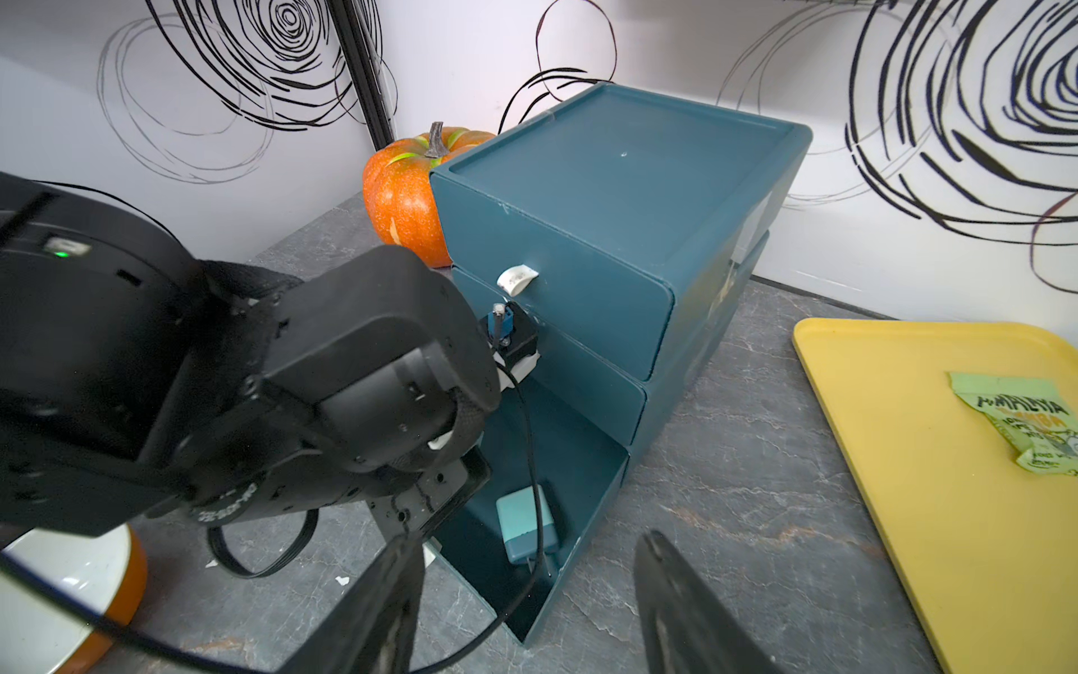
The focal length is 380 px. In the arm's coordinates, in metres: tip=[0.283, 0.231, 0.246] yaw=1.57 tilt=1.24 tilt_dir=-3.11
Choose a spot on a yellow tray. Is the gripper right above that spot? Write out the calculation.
Yellow tray: at (909, 526)
Where the gripper would land: (556, 667)
Offset right in the picture ≈ 0.289 m
Offset up in the picture ≈ 0.083 m
Picture right, in the arm's axes = (cos(yaw), sin(yaw)) = (cos(1.57), sin(1.57)) = (0.001, 1.000)
Picture up, in the arm's axes = (-sin(yaw), cos(yaw)) = (-1.000, 0.001)
Move = offset right × picture right + offset up × picture up = 0.289 × (0.001, 1.000) + 0.083 × (-1.000, 0.001) = (-0.083, 0.289) m
New position = tip + move = (0.283, 0.231) + (-0.083, 0.289) = (0.200, 0.520) m
Distance to move = √((-0.083)² + 0.289²) = 0.301 m
Lined up (within 0.02 m)? 0.301 ≥ 0.02, so no
